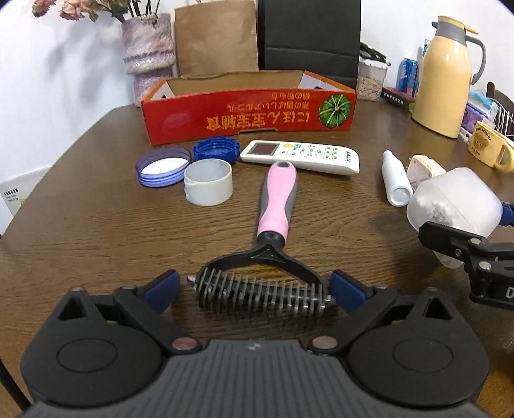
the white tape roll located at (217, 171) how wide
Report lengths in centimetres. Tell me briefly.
Around 4.3 cm across.

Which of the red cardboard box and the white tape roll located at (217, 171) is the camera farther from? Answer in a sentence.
The red cardboard box is deeper.

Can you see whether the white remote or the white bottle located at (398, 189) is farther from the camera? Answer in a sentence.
The white remote, it's more distant.

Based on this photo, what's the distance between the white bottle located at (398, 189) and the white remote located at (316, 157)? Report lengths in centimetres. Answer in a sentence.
I'd say 9.2 cm.

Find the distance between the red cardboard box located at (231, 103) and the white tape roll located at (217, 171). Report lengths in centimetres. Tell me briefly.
~12.9 cm

